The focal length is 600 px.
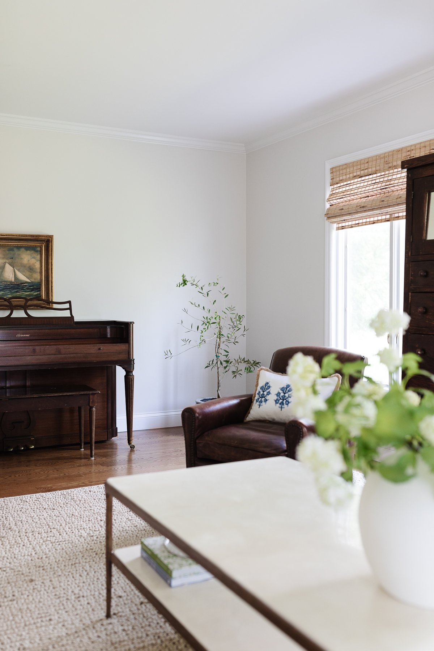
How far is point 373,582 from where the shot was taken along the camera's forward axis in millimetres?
1427

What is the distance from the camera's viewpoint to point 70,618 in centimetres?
209

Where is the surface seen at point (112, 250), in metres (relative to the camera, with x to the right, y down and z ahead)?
(-0.92, -0.66, 5.25)

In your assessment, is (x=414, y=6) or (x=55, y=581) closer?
(x=55, y=581)

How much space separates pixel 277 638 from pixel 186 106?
3933 mm

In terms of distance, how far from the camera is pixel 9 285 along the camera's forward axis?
4832mm

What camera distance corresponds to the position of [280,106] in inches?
181

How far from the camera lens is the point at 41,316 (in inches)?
189

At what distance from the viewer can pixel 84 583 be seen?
2.35m

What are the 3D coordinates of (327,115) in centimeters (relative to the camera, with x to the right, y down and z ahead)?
(86, -165, 469)

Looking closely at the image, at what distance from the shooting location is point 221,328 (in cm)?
571

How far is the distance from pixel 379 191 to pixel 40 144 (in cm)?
277

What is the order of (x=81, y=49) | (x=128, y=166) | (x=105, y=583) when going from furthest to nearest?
(x=128, y=166), (x=81, y=49), (x=105, y=583)

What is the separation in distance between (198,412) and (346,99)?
2636 mm

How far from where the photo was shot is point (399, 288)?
13.6ft

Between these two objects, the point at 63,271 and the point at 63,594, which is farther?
the point at 63,271

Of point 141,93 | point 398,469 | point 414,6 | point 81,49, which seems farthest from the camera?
point 141,93

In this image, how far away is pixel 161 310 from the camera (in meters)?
5.48

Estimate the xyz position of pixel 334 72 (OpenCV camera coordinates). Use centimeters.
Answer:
(76, -165, 389)

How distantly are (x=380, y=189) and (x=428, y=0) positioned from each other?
1.43 m

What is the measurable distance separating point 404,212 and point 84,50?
7.61ft

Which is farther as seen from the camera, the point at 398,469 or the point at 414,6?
the point at 414,6

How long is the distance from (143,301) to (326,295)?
1.66 meters
